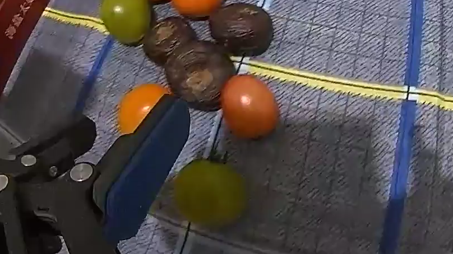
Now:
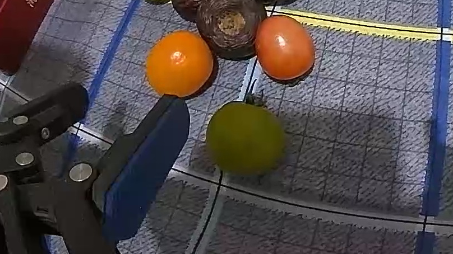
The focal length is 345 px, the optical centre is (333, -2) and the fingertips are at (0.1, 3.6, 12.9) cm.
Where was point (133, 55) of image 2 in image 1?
[107, 97]
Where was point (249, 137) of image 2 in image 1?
[213, 192]
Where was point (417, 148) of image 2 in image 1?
[376, 206]
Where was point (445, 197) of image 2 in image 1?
[401, 252]
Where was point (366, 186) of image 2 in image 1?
[325, 239]
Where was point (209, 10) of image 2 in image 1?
[177, 65]
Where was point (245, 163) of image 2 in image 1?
[209, 216]
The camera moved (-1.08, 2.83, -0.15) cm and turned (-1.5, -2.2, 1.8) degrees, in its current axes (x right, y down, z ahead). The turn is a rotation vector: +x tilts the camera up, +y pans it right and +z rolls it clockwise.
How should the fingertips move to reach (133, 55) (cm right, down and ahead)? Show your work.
In image 1: (107, 97)
Lens distortion: too large to triangulate
Depth ≈ 19.3 cm
Right of the camera ≈ -12.9 cm
Down from the camera ≈ 3.7 cm
Offset = (right, down, depth) − fingertips = (-12.9, 3.7, 19.3) − (0.1, 3.6, 12.9) = (-13.0, 0.1, 6.4) cm
Between the fingers? no
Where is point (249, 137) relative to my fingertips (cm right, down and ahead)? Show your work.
In image 1: (213, 192)
Lens distortion: too large to triangulate
Depth ≈ 13.9 cm
Right of the camera ≈ -3.7 cm
Down from the camera ≈ 6.1 cm
Offset = (right, down, depth) − fingertips = (-3.7, 6.1, 13.9) − (0.1, 3.6, 12.9) = (-3.8, 2.5, 1.0) cm
Between the fingers? no
